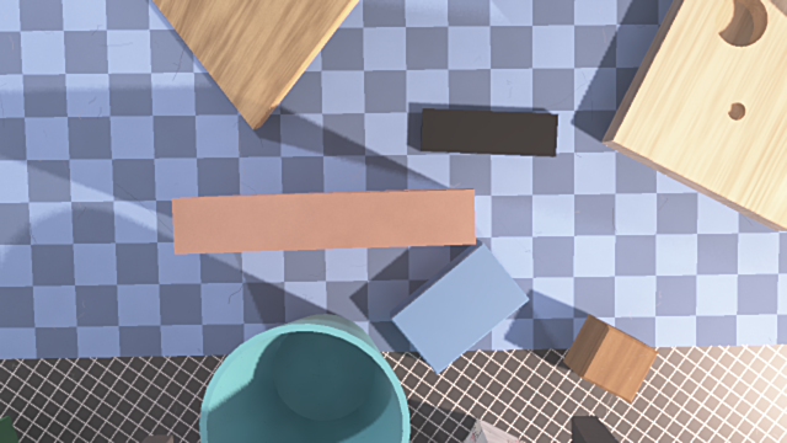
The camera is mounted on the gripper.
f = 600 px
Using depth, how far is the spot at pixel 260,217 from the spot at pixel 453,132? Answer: 12.6 cm
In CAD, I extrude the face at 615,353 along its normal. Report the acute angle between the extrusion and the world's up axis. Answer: 0 degrees
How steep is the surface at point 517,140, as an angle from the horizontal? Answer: 0 degrees
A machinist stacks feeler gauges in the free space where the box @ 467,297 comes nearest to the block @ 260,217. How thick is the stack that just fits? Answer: 1.3 cm
